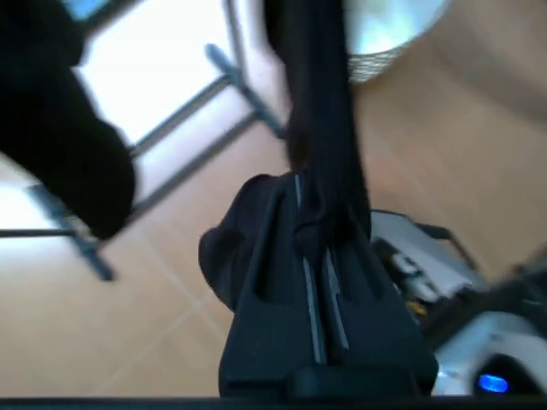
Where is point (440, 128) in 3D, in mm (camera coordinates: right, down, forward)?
(584, -270, 1303)

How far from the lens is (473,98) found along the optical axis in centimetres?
131.4

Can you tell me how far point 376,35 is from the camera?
51.27 inches

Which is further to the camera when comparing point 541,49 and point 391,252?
point 541,49

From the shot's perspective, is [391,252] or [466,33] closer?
[391,252]

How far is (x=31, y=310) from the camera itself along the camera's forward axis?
1242 mm

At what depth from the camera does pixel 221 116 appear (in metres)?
1.27

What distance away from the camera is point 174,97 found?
1.27 m

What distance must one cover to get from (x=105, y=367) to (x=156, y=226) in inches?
19.52

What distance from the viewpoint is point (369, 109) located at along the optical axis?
130.5 cm

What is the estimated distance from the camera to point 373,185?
1.28 metres

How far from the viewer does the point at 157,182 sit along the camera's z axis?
1.25 metres

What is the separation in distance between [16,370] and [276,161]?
1.10 m

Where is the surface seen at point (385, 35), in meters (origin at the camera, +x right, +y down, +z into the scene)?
(0.390, -0.590, 1.294)

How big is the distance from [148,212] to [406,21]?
1.05 meters

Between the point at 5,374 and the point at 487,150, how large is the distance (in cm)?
179.7

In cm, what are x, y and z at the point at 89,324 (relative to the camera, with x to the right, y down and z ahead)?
(-61.3, 39.6, 123.9)

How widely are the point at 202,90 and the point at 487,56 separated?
1.02 m

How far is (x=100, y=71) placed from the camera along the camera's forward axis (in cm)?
126.6

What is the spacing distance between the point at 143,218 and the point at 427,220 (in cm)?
96.4
